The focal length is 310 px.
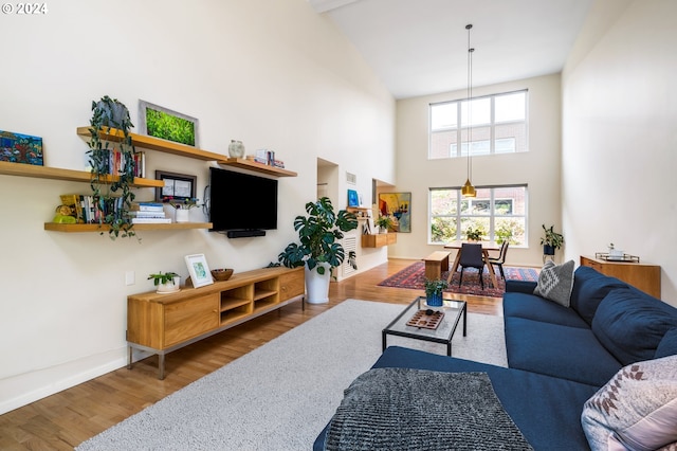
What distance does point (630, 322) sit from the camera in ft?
5.54

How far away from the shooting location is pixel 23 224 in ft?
6.72

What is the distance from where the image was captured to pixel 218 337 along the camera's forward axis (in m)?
3.24

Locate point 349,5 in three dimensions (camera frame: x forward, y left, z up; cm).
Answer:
(532, -19, 372)

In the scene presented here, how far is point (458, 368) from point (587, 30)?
6.77 metres

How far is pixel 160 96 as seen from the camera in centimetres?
283

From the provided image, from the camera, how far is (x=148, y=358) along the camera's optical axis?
2.75 m

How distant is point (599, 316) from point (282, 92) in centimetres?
424

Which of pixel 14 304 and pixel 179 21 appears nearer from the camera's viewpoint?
pixel 14 304

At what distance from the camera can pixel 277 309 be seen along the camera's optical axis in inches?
165

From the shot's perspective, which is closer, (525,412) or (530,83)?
(525,412)

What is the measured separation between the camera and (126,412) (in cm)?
196

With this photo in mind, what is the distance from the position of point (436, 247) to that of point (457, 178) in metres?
2.03

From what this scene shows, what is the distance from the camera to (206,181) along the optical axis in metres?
3.32

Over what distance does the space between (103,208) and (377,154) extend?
21.4 feet

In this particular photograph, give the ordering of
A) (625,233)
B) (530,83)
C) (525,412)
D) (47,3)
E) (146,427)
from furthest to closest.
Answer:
(530,83), (625,233), (47,3), (146,427), (525,412)

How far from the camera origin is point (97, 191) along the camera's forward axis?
226cm

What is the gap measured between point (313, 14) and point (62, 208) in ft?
15.6

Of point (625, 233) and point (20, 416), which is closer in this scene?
point (20, 416)

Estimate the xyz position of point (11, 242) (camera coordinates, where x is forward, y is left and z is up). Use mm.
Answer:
(1994, 2082, -111)

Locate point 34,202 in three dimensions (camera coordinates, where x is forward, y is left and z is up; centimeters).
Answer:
(210, 203, 15)

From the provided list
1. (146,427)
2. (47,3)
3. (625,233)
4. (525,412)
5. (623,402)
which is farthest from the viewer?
(625,233)

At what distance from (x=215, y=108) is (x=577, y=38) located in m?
7.01
